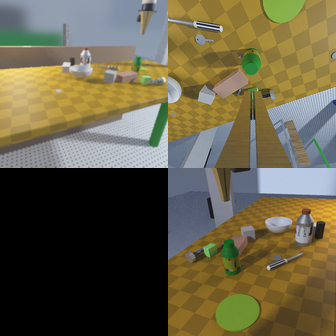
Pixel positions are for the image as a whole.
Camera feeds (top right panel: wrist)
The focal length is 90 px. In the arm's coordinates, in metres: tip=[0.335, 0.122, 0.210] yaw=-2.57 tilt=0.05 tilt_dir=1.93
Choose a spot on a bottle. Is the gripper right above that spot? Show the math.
Bottle: at (251, 61)
Spot straight below the gripper: (252, 55)
Offset right in the image: about -0.003 m
Offset up in the image: about -0.007 m
Image right, in the arm's axes = (cos(yaw), sin(yaw)) = (cos(-2.57), sin(-2.57)) = (-0.841, -0.541)
Image up, in the arm's axes = (-sin(yaw), cos(yaw)) = (0.541, -0.841)
Move = offset right * image right + offset up * image up = -0.003 * (-0.841, -0.541) + (-0.007) * (0.541, -0.841) = (-0.001, 0.008) m
Target = tip + move = (0.335, 0.122) + (-0.001, 0.008) = (0.334, 0.130) m
Length of the move = sqrt((-0.001)^2 + 0.008^2) = 0.008 m
Lined up (within 0.02 m)? 0.008 < 0.02, so yes
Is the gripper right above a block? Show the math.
Block: at (231, 83)
Spot straight below the gripper: (252, 55)
Offset right in the image: about -0.076 m
Offset up in the image: about -0.108 m
Image right, in the arm's axes = (cos(yaw), sin(yaw)) = (cos(-2.57), sin(-2.57)) = (-0.841, -0.541)
Image up, in the arm's axes = (-sin(yaw), cos(yaw)) = (0.541, -0.841)
Move = offset right * image right + offset up * image up = -0.076 * (-0.841, -0.541) + (-0.108) * (0.541, -0.841) = (0.005, 0.132) m
Target = tip + move = (0.335, 0.122) + (0.005, 0.132) = (0.340, 0.254) m
Length of the move = sqrt(0.005^2 + 0.132^2) = 0.132 m
Lined up (within 0.02 m)? 0.132 >= 0.02, so no
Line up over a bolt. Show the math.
Bolt: at (239, 56)
Spot straight below the gripper: (252, 55)
Offset right in the image: about -0.042 m
Offset up in the image: about -0.021 m
Image right, in the arm's axes = (cos(yaw), sin(yaw)) = (cos(-2.57), sin(-2.57)) = (-0.841, -0.541)
Image up, in the arm's axes = (-sin(yaw), cos(yaw)) = (0.541, -0.841)
Move = offset right * image right + offset up * image up = -0.042 * (-0.841, -0.541) + (-0.021) * (0.541, -0.841) = (0.024, 0.040) m
Target = tip + move = (0.335, 0.122) + (0.024, 0.040) = (0.359, 0.162) m
Length of the move = sqrt(0.024^2 + 0.040^2) = 0.047 m
Already lined up (within 0.02 m)? 0.047 >= 0.02, so no
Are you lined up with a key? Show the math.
Key: at (202, 39)
Spot straight below the gripper: (252, 55)
Offset right in the image: about -0.149 m
Offset up in the image: about 0.028 m
Image right, in the arm's axes = (cos(yaw), sin(yaw)) = (cos(-2.57), sin(-2.57)) = (-0.841, -0.541)
Image up, in the arm's axes = (-sin(yaw), cos(yaw)) = (0.541, -0.841)
Move = offset right * image right + offset up * image up = -0.149 * (-0.841, -0.541) + 0.028 * (0.541, -0.841) = (0.140, 0.057) m
Target = tip + move = (0.335, 0.122) + (0.140, 0.057) = (0.475, 0.179) m
Length of the move = sqrt(0.140^2 + 0.057^2) = 0.151 m
Lined up (within 0.02 m)? 0.151 >= 0.02, so no
